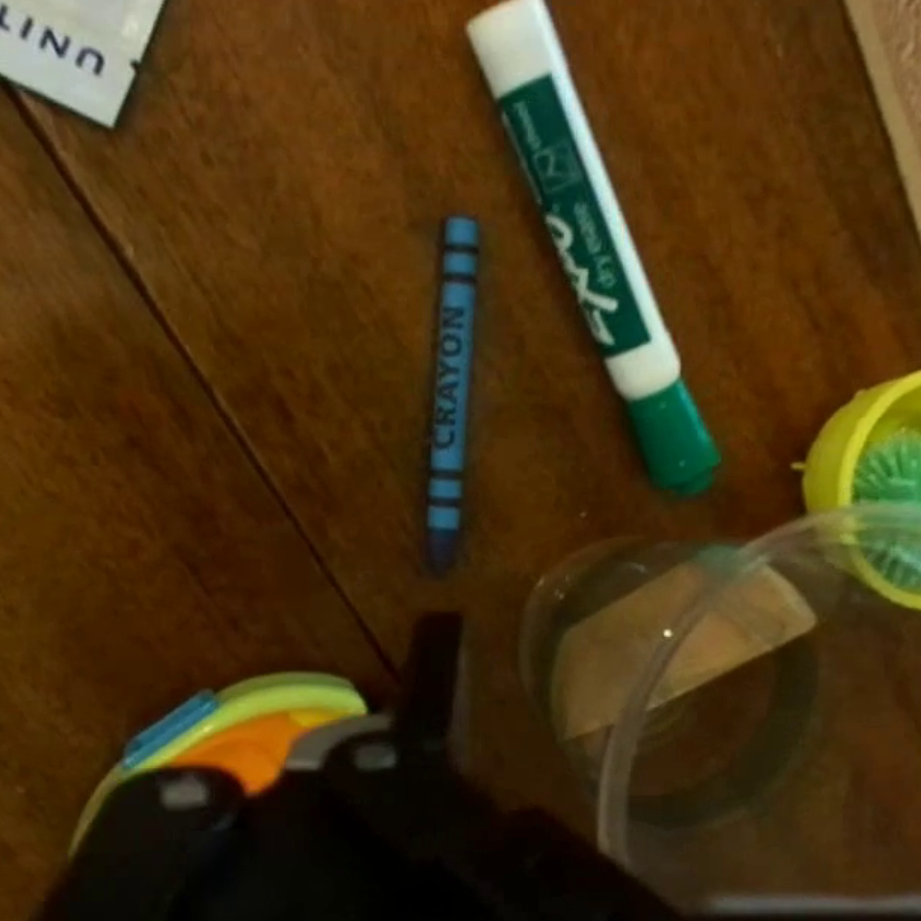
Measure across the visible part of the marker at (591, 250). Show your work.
Actual size: about 1.8 cm
Opposite edges: (560, 263), (630, 236)
Size in pixels = sqrt((630 - 560)^2 + (263 - 236)^2) = 75 px
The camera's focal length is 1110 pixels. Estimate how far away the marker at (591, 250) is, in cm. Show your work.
Depth = focal length * actual size / size in pixels = 1110 * 1.8 / 75 = 26.6 cm
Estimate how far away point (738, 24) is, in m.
0.276
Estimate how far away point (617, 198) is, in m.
0.272
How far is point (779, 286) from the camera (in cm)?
29.0
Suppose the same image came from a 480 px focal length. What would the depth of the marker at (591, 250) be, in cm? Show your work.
Depth = focal length * actual size / size in pixels = 480 * 1.8 / 75 = 11.5 cm
